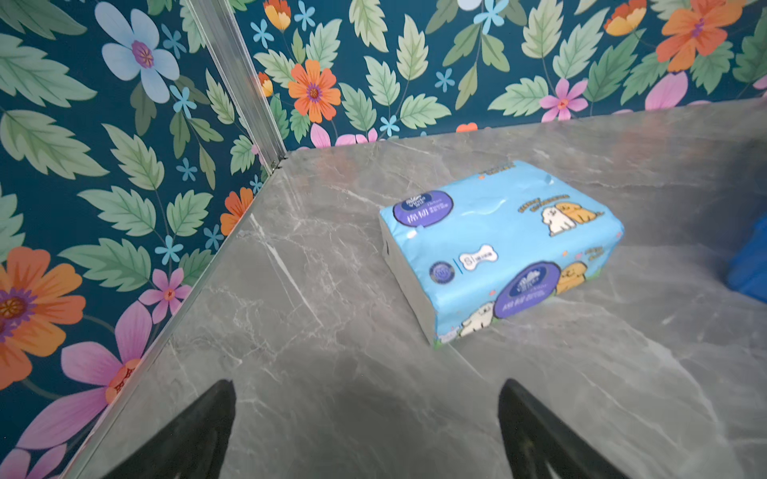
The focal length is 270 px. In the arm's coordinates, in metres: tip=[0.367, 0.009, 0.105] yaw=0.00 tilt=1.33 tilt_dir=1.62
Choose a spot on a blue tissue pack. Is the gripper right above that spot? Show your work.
Blue tissue pack: at (497, 244)
Spot straight below the gripper: (399, 461)
Error right in the picture ~ 0.080 m
Error up in the picture ~ 0.091 m
Picture right, in the arm's axes = (cos(yaw), sin(yaw)) = (cos(0.00), sin(0.00)) = (1.000, 0.000)
Picture up, in the arm's axes = (-sin(yaw), cos(yaw)) = (0.000, 1.000)
Move = error right * picture right + error up * picture up = 0.080 * (1.000, 0.000) + 0.091 * (0.000, 1.000) = (0.080, 0.091) m
Target = tip + move = (0.367, 0.009) + (0.080, 0.091) = (0.447, 0.100) m
Distance to move = sqrt(0.080**2 + 0.091**2) = 0.121 m
Lined up (within 0.02 m)? 0.121 >= 0.02, so no
